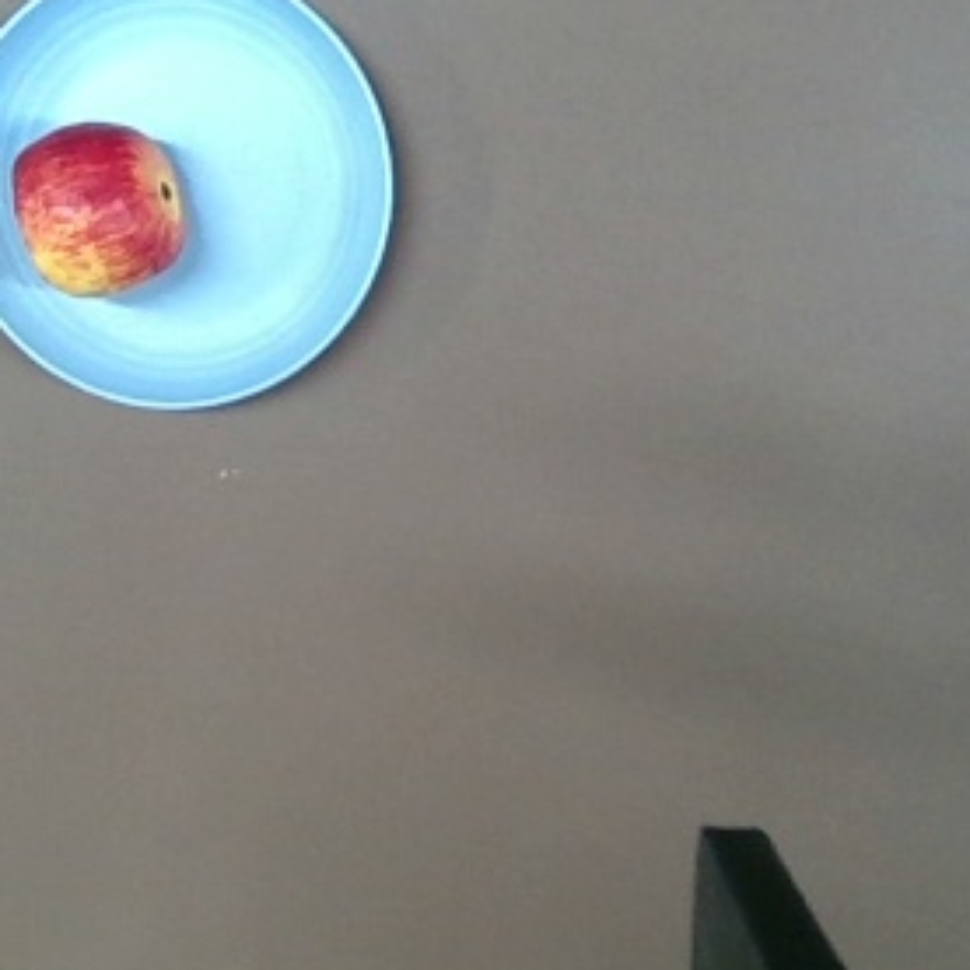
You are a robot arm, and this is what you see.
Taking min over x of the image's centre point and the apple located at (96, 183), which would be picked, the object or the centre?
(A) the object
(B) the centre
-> A
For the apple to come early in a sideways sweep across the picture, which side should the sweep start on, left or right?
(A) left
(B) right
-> A
